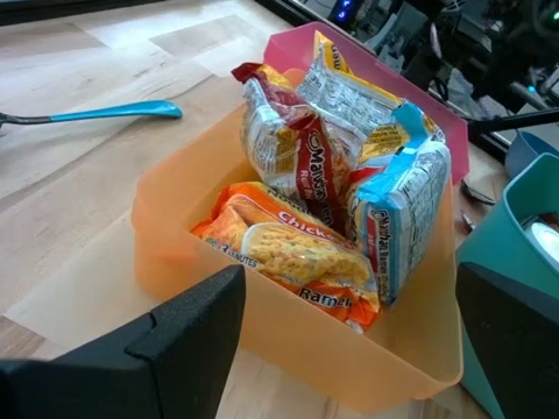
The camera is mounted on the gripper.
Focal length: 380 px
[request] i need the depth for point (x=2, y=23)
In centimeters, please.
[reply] About 33.9 cm.
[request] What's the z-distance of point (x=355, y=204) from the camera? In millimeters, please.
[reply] 213 mm.
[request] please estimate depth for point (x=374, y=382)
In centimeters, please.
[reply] Roughly 19.1 cm from the viewpoint.
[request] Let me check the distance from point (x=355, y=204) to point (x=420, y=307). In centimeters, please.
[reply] Approximately 9.4 cm.
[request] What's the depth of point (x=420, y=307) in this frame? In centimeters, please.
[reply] Roughly 24.7 cm.
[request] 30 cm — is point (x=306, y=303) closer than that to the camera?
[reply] Yes.
